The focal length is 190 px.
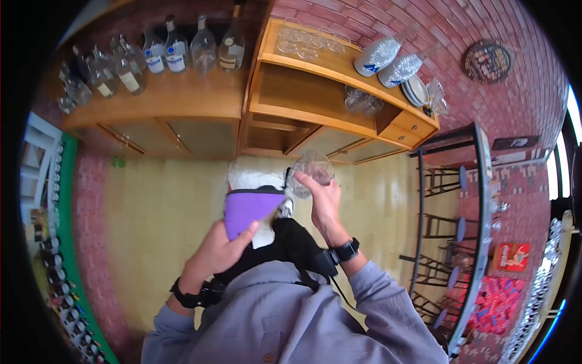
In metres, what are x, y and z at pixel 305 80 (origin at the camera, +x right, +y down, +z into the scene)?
(0.004, -0.445, 0.677)

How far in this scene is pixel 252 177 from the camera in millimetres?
1275

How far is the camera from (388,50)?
0.418m

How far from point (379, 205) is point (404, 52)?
141.5 centimetres

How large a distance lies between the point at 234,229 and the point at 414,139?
97.2 centimetres

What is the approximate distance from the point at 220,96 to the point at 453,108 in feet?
4.369

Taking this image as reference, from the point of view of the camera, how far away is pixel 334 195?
372 mm

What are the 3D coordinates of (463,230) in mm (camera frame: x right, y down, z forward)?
(1711, 459, 1425)

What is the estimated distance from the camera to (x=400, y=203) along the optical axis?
1826 mm

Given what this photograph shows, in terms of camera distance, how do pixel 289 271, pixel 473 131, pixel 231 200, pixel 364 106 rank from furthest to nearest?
pixel 473 131
pixel 364 106
pixel 289 271
pixel 231 200

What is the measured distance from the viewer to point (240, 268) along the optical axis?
1.273ft

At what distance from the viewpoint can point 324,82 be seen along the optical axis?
71.2cm

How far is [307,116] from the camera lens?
679 mm

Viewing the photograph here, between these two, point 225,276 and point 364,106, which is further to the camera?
point 364,106

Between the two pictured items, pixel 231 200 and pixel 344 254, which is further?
pixel 344 254

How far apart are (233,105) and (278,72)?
241mm

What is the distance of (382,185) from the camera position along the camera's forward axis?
5.734 ft

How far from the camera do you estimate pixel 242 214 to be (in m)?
0.263

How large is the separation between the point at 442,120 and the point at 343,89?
84.8 centimetres

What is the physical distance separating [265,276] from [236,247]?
0.155m

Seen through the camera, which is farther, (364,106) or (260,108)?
(364,106)

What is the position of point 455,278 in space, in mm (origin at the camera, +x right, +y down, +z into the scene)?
(1792, 1071, 1472)

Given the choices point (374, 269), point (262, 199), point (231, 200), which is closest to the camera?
point (231, 200)
